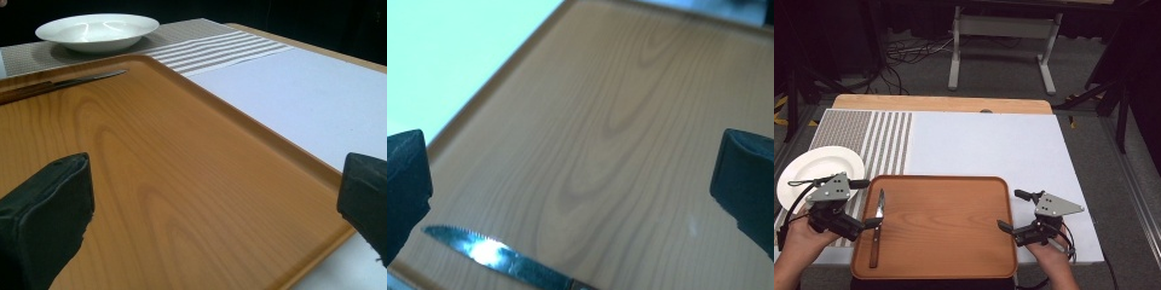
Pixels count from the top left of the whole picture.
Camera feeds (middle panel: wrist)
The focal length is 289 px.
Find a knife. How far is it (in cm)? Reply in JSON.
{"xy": [515, 262], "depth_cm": 18.6}
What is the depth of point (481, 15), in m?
0.378
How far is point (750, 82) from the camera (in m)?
0.283
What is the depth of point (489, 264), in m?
0.185
